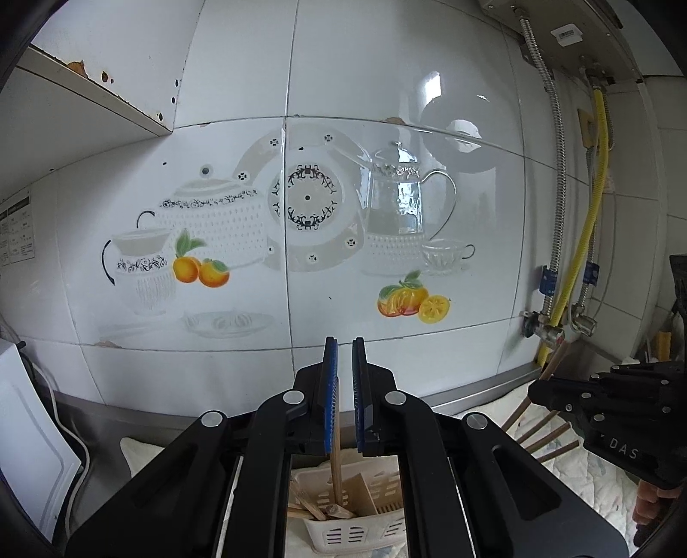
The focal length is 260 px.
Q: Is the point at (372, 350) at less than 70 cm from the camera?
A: Yes
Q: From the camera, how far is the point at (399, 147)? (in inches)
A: 10.2 in
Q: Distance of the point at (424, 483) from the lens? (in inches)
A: 1.7 in
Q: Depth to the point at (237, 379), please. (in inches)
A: 11.2 in
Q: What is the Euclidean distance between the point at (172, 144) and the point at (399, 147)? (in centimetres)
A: 24.4 cm
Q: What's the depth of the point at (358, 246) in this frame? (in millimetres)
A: 277 mm
